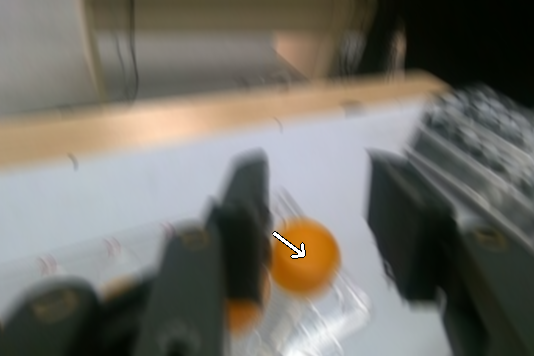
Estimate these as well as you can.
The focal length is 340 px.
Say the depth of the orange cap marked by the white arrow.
The orange cap marked by the white arrow is at a depth of 0.099 m.
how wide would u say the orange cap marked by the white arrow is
The orange cap marked by the white arrow measures 0.019 m across.
